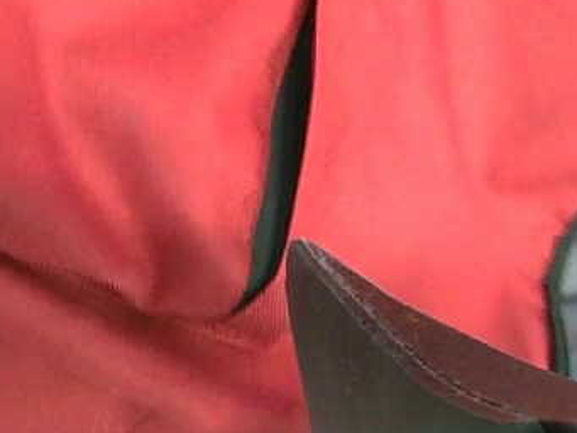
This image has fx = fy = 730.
[request] When you look at this photo, can you tell me which of the two, the spot at pixel (x=552, y=300) or the spot at pixel (x=313, y=158), is positioned farther away from the camera that took it?
[reply] spot at pixel (x=552, y=300)
[request] Please tell me the depth of the spot at pixel (x=251, y=144) as seen from the camera. Give it in cm.
[reply] 20.4
[request] depth of the spot at pixel (x=197, y=29)
Give it in cm.
[reply] 19.1
